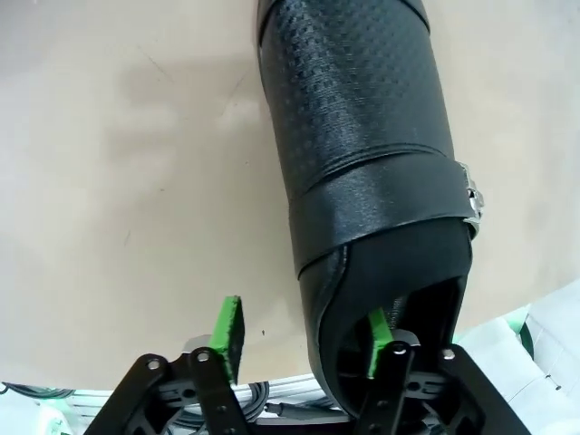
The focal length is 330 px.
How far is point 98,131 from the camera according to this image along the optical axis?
14.4 centimetres

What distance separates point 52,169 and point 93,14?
8.6cm

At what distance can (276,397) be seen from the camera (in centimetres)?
44.3

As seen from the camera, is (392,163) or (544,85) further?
(544,85)

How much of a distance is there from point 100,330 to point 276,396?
1.104ft

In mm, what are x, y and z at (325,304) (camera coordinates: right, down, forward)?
(12, 27, 101)

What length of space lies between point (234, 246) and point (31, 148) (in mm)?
132

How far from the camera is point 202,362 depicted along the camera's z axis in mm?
99

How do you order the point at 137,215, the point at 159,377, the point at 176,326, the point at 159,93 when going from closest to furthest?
the point at 159,377
the point at 159,93
the point at 137,215
the point at 176,326

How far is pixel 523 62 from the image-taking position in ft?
0.55

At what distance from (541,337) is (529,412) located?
1.59m

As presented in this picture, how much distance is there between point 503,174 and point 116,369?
314mm

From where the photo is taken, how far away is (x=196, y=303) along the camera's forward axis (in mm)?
191

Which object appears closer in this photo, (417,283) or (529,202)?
(417,283)

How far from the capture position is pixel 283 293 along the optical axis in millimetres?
199

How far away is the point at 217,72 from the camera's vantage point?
145 mm

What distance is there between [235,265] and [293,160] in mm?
90

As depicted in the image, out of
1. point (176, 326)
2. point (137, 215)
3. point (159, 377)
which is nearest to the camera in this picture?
point (159, 377)

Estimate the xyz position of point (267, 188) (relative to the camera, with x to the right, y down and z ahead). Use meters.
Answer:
(-0.011, -0.016, 0.172)

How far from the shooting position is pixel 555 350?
1.25m

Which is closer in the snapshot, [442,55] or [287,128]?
[287,128]

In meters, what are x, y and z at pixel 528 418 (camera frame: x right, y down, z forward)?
(0.324, 0.268, 0.294)

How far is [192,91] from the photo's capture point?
14.6 centimetres
